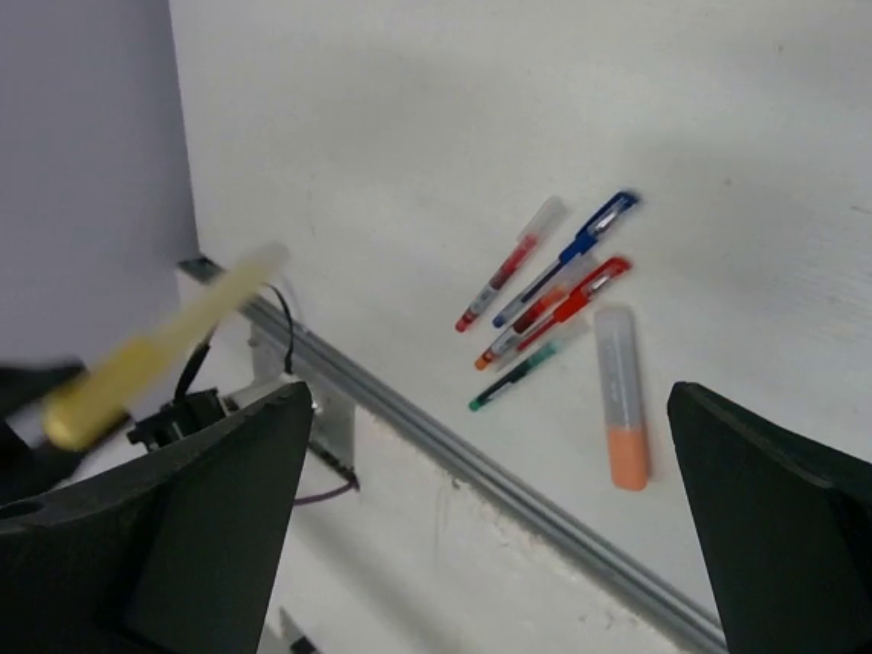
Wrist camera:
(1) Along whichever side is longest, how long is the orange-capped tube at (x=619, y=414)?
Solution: roughly 12 cm
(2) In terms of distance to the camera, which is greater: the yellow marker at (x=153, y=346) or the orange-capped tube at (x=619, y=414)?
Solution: the orange-capped tube
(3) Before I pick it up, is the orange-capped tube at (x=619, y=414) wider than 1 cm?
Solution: yes
